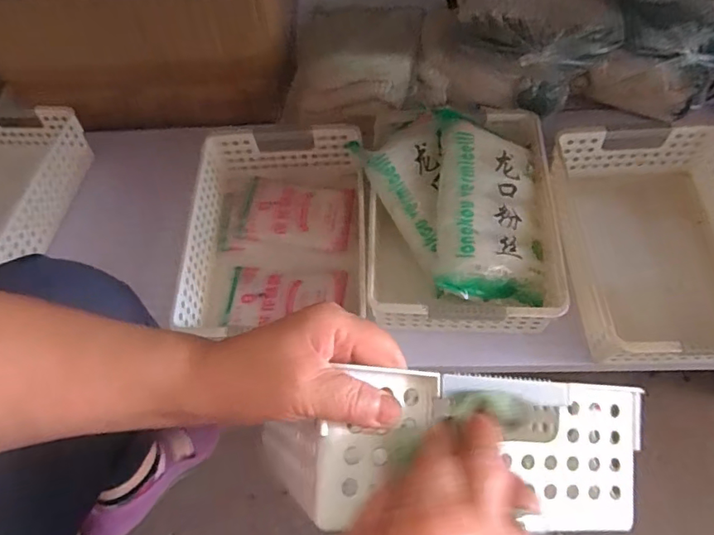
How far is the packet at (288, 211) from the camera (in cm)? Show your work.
Opposite edges: (223, 206), (352, 221)
True size: about 17.0 cm
Apparent size = sqrt((352 - 223)^2 + (221 - 206)^2) = 130 px
Focal length: about 520 px
Distance = focal length * true size / apparent size = 520 * 17.0 / 130 = 68.0 cm
